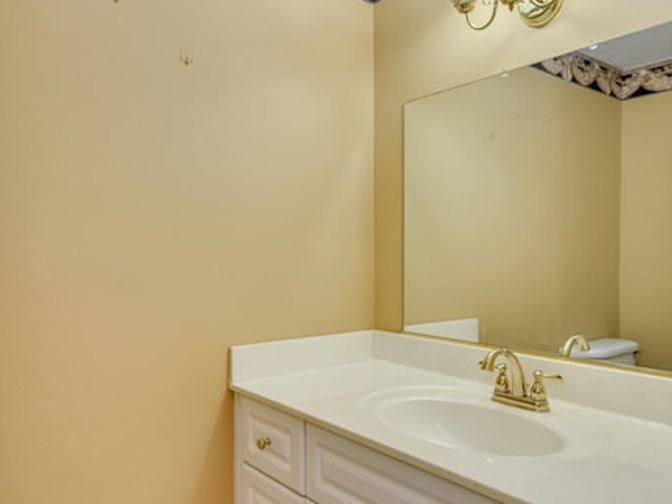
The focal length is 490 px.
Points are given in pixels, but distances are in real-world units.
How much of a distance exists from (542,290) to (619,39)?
0.69m

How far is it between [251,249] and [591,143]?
105cm

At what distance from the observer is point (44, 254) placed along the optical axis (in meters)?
1.25

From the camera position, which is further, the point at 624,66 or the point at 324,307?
the point at 324,307

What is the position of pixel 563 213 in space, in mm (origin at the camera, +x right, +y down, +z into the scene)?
(648, -107, 1378)

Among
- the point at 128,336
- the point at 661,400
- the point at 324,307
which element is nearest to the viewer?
the point at 661,400

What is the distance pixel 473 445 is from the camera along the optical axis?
1.31 metres

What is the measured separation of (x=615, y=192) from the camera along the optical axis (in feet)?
4.14

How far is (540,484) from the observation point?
83 centimetres

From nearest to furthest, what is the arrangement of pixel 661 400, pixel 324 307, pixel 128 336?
pixel 661 400
pixel 128 336
pixel 324 307

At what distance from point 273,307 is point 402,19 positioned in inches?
44.4

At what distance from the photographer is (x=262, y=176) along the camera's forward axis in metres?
1.62

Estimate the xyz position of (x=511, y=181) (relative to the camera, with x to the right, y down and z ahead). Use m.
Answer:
(0.55, -0.22, 1.52)

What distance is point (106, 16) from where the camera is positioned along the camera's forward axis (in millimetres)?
1341

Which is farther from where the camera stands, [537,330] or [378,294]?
[378,294]

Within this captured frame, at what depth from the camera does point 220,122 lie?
1528 mm

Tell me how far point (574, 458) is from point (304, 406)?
0.65m

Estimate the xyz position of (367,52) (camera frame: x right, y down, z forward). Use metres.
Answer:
(0.12, -0.76, 1.90)

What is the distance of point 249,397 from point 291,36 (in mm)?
1185

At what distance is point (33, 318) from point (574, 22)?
5.19ft

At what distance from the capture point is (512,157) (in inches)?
60.1

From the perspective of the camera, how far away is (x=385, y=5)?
6.11 ft

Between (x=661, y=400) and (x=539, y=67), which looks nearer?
(x=661, y=400)
